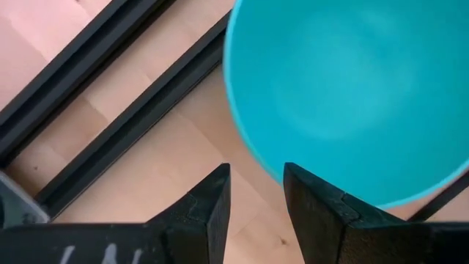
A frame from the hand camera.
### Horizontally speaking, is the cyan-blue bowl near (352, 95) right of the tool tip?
yes

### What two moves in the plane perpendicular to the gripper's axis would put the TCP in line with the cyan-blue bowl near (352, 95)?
77 millimetres to the right, 22 millimetres up

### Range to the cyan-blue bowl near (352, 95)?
about 180 millimetres

